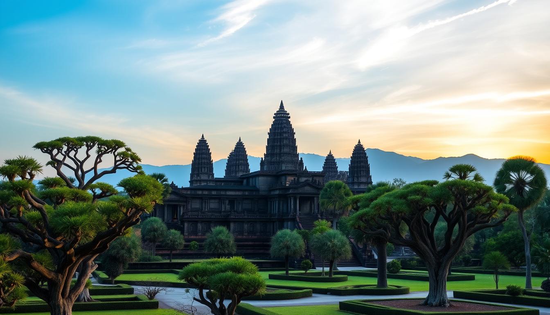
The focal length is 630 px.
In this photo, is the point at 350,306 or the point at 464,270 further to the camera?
the point at 464,270

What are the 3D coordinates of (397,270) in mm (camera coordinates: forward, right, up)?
(68250, 13321, -12209)

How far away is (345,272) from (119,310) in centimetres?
3678

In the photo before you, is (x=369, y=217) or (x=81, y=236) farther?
(x=369, y=217)

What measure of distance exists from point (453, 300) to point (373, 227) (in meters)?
7.71

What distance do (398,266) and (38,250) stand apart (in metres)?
45.8

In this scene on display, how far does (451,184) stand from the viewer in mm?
38375

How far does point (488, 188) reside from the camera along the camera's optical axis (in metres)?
38.3

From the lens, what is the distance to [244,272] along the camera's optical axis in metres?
28.4

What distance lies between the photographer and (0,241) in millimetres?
24062

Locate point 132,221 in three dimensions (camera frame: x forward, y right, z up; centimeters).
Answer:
(2656, -602, -269)

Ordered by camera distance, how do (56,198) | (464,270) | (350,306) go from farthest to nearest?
(464,270), (350,306), (56,198)

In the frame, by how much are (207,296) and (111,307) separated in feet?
48.9

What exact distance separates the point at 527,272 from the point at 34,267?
41.7 meters

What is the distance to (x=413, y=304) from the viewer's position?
4122cm

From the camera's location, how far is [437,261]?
40812mm

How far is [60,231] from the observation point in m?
24.6

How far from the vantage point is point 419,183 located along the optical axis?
42812 millimetres

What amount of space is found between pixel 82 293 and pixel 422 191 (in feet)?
77.0

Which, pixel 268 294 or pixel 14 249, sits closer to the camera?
pixel 14 249

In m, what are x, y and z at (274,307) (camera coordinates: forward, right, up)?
(42.78, -0.04, -10.16)

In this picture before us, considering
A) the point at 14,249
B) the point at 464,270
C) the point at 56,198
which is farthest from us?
the point at 464,270

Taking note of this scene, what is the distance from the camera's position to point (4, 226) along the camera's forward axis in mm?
26172
